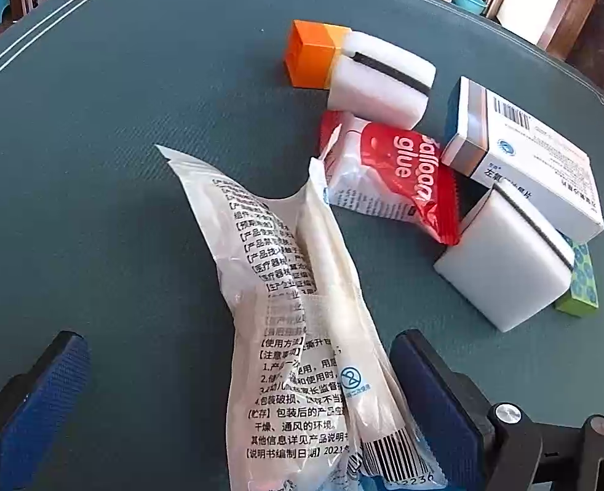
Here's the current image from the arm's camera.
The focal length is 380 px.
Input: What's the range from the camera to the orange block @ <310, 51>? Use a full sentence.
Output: The picture puts the orange block @ <310, 51> at a depth of 19.6 centimeters.
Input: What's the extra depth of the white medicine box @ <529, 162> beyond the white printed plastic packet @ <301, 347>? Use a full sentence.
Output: The depth of the white medicine box @ <529, 162> minus the depth of the white printed plastic packet @ <301, 347> comes out to 6.7 centimeters.
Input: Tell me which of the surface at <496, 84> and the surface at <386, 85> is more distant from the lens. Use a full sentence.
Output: Measured from the camera, the farther of the surface at <496, 84> and the surface at <386, 85> is the surface at <496, 84>.
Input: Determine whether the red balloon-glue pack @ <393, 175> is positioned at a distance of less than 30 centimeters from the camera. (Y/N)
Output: Y
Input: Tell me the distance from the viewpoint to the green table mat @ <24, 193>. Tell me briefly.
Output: The depth of the green table mat @ <24, 193> is 13.9 centimeters.
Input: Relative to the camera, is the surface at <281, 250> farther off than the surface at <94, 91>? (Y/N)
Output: N
